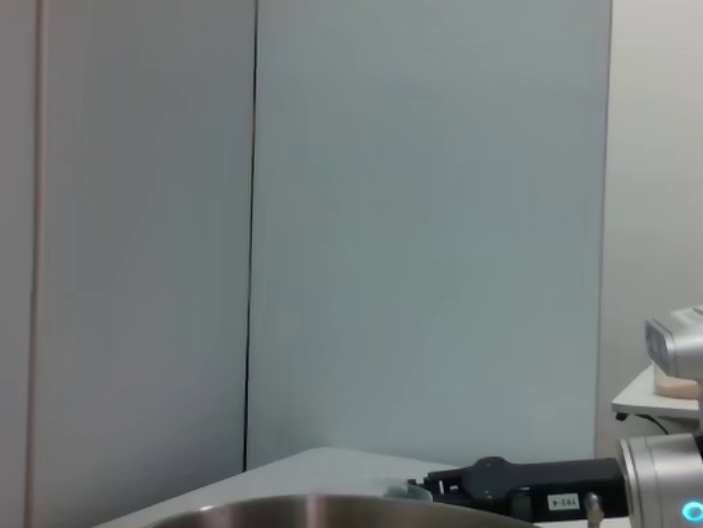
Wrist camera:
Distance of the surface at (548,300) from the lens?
86.1 cm.
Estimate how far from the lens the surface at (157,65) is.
76.4 cm.
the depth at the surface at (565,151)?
85.1 cm.
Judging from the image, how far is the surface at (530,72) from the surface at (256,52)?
30.7 cm.
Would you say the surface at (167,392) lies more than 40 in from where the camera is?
No.
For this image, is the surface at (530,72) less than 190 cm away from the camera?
Yes.
